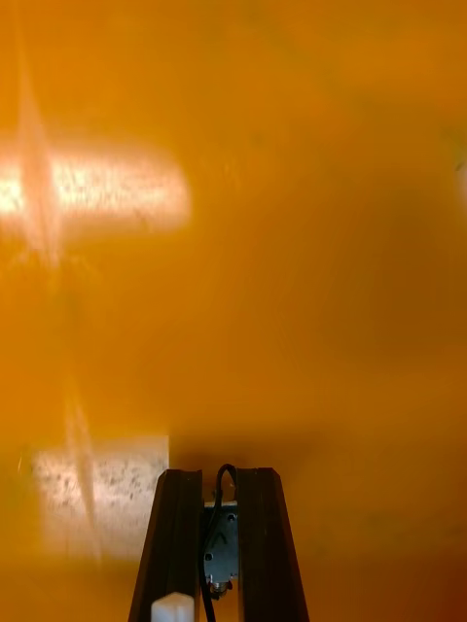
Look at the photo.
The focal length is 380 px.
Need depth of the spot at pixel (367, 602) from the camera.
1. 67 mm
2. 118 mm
2.
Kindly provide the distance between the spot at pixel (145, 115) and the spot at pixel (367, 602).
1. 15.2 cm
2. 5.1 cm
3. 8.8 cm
1.
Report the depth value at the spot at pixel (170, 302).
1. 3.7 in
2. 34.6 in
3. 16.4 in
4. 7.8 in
1.
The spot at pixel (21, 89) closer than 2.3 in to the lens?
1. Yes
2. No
2.
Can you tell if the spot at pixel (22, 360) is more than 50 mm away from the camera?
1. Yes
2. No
1.
